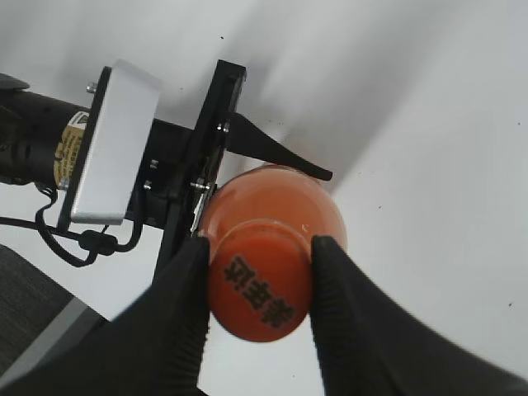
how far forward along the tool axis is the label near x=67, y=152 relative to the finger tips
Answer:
Approximately 12.6 centimetres.
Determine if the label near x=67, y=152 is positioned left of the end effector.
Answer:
Yes.
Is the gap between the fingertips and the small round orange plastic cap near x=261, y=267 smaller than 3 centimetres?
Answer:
Yes.
